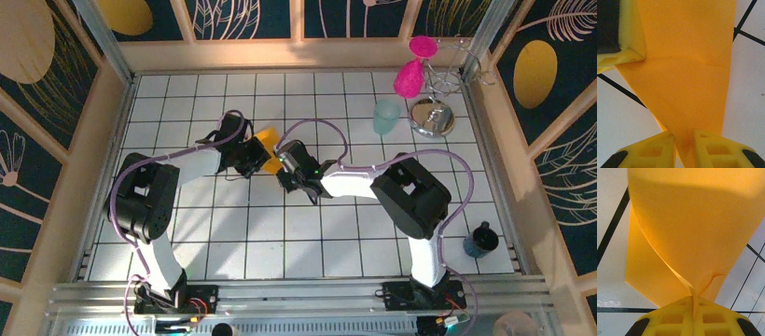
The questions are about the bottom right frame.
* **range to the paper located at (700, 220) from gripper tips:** 6.5 cm
